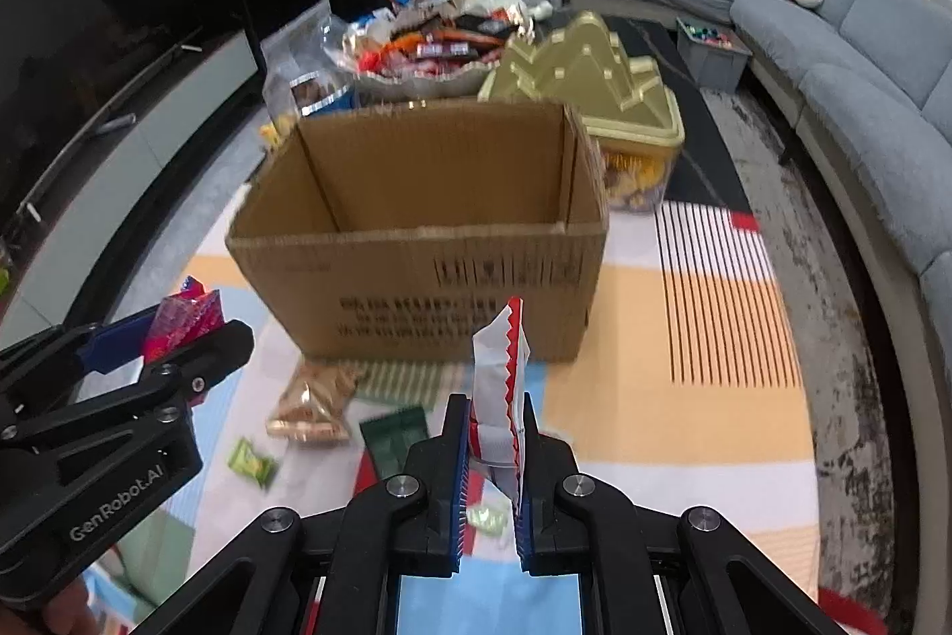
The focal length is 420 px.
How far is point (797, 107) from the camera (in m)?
0.919
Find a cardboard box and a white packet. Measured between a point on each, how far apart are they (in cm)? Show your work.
Cardboard box: at (360, 275), depth ≈ 23.8 cm
White packet: at (501, 399), depth ≈ 10.7 cm
Gap in the image plane ≈ 8.8 cm
Depth gap = 23.8 - 10.7 = 13.1 cm
Total distance = sqrt(gap in the image plane^2 + depth gap^2) = sqrt(8.8^2 + 13.1^2) = 15.8 cm
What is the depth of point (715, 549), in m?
0.051
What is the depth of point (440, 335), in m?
0.293
